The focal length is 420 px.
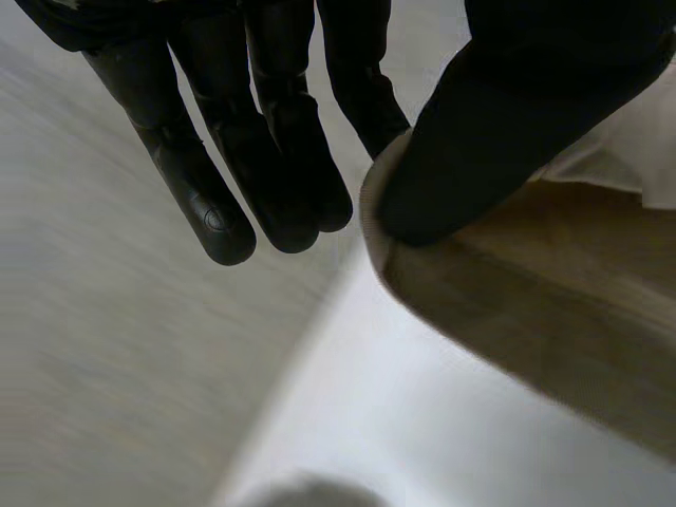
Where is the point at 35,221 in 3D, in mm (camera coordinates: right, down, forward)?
(-386, -46, 523)

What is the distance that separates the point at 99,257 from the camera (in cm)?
55.0

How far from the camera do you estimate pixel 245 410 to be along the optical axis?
61.7 cm

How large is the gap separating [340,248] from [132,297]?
1.069 ft

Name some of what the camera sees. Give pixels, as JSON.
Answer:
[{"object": "tan cloth", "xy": [549, 318]}]

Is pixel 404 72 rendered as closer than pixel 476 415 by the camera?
No

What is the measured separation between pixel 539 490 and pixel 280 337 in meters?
0.46

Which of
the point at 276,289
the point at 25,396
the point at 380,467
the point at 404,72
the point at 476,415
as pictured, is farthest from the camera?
the point at 404,72

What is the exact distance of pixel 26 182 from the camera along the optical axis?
1.713 feet

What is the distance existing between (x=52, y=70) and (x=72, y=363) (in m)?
0.39

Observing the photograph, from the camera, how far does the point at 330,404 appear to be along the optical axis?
0.48m

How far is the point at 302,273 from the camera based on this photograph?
67.3cm

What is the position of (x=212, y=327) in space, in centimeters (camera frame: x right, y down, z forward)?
(-18.5, 10.4, 60.6)

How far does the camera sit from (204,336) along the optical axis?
1.969 feet

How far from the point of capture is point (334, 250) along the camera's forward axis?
27.59 inches

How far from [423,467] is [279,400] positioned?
0.33m

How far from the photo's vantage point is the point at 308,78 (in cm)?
70.5

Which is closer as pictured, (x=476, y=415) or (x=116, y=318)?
(x=476, y=415)
